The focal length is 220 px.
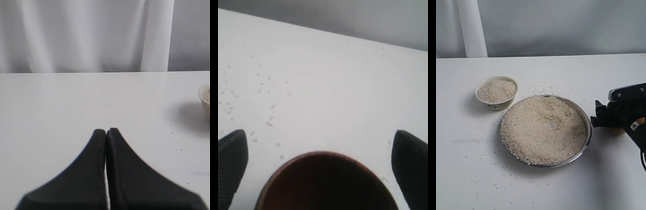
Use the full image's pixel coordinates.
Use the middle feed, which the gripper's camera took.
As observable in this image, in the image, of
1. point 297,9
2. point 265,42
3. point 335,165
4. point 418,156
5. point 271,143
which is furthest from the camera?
point 297,9

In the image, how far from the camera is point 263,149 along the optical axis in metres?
0.20

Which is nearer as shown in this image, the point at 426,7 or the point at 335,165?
the point at 335,165

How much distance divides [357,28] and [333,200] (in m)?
0.36

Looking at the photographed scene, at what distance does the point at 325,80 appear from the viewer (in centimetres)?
30.2

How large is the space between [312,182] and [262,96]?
0.15 m

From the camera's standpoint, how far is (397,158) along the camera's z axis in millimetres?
111

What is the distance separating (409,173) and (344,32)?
1.255 ft

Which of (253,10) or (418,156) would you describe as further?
(253,10)

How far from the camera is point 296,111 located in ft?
0.81

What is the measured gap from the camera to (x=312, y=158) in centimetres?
11.8

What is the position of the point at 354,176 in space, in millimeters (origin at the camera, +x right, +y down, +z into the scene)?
(17, 40, 123)

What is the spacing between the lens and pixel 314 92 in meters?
0.28

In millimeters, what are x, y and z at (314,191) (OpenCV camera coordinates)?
(-6, 53, 137)

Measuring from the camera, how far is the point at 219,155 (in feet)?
0.28

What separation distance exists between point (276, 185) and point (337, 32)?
38.5 centimetres

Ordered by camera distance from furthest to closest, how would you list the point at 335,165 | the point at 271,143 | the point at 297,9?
the point at 297,9 > the point at 271,143 > the point at 335,165

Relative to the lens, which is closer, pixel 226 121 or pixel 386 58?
pixel 226 121

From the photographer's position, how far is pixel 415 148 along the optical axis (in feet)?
0.31

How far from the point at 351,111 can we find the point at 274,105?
0.304 feet

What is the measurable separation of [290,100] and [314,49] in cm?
13.8

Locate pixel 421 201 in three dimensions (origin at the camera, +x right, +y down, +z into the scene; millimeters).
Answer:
(39, 38, 89)

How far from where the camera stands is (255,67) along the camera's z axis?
0.29m
